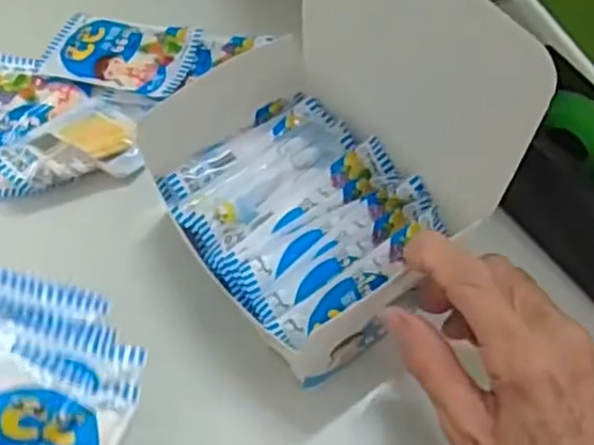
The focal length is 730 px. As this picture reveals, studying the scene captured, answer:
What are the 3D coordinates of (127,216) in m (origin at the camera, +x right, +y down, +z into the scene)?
(-0.103, -0.004, 0.444)

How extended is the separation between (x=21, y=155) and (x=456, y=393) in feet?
0.940

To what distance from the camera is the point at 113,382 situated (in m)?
0.307

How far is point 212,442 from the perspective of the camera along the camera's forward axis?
37.9 cm

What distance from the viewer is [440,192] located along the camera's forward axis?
0.371 metres

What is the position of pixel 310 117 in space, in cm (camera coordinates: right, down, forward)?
(0.8, -6.1, 41.9)

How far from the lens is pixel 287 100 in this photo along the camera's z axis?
0.433 meters

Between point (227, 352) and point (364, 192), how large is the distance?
0.113m

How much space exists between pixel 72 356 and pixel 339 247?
0.139 meters

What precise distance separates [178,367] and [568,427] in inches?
7.78

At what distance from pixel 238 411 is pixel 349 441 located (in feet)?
0.194

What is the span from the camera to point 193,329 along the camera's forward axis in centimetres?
40.0

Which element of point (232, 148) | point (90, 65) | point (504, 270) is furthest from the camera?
point (90, 65)

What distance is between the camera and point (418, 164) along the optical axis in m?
0.377

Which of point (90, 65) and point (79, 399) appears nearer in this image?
point (79, 399)

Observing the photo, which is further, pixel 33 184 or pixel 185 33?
pixel 185 33

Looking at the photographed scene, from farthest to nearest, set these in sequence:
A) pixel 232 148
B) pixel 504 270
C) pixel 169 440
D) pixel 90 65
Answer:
pixel 90 65 → pixel 232 148 → pixel 169 440 → pixel 504 270

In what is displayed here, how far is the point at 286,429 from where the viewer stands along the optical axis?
1.250ft

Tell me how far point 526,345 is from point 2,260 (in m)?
0.309

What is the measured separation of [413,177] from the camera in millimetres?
376

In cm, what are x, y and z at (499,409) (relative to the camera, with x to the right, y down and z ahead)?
(8.1, 7.4, 29.3)

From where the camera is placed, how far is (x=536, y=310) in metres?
0.299

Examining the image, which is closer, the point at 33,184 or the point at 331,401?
the point at 331,401
